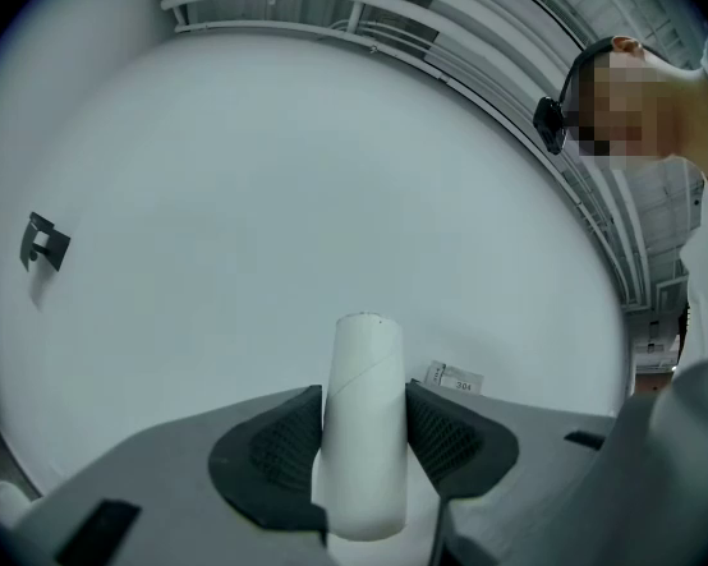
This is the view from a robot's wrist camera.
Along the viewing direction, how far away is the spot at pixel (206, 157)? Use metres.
approx. 0.367 m
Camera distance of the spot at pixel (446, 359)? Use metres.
approx. 0.398 m
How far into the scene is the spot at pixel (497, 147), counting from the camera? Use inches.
approx. 29.3 in
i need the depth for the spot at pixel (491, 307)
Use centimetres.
approx. 46.7 cm
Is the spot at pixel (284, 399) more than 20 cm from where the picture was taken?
no
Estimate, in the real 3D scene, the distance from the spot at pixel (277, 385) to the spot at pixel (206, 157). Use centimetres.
approx. 55.1 cm
